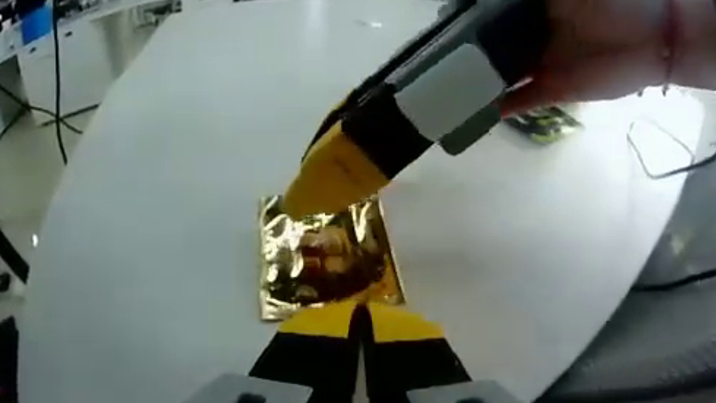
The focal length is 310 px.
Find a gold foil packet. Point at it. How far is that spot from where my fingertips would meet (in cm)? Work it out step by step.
Where the fingertips would meet: pixel (357, 281), depth ≈ 12.4 cm
Gold foil packet: pixel (321, 258), depth ≈ 14.1 cm
Forward = object depth − fingertip depth = 14.1 − 12.4 = 1.7 cm
Right of the fingertips ≈ -1.7 cm
Down from the fingertips ≈ -0.5 cm
Straight-line distance = √(forward² + right² + down²) = √(1.7² + (-1.7)² + (-0.5)²) = 2.5 cm
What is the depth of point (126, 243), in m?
0.134
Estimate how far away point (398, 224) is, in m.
0.166
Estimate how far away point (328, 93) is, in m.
0.298
